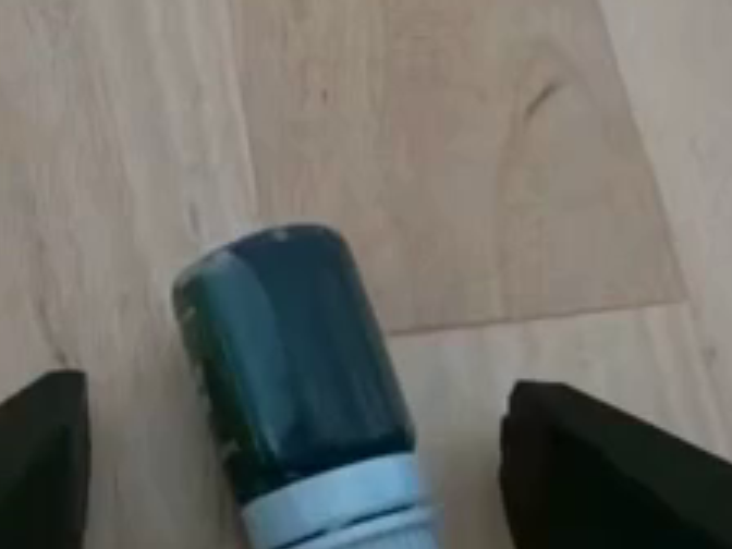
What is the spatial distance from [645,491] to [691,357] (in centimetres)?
4.5

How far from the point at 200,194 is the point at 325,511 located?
4.2cm

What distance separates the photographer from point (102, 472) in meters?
0.107

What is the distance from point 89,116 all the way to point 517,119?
5.2 cm

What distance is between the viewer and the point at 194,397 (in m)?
0.112

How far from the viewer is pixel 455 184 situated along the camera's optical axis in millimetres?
127

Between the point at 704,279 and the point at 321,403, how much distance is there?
0.175 feet

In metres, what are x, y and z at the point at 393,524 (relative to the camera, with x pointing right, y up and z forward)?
(0.002, -0.022, 0.096)

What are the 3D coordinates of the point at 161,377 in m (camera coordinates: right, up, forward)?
(-0.022, -0.011, 0.112)

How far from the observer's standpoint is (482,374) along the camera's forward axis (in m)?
0.119

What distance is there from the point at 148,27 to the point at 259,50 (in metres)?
0.014

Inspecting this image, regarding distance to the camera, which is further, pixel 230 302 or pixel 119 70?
pixel 119 70

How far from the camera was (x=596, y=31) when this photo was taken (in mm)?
138

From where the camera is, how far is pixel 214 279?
0.334 feet

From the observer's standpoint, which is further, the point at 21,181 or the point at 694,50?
the point at 694,50

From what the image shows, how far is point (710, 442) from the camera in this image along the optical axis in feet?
0.399

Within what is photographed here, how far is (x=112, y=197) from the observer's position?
11.8 centimetres

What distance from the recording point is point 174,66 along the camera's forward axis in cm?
12.5

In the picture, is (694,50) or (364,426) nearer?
(364,426)

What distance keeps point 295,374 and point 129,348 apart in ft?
0.077

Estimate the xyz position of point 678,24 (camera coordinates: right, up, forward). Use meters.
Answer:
(0.039, 0.032, 0.141)
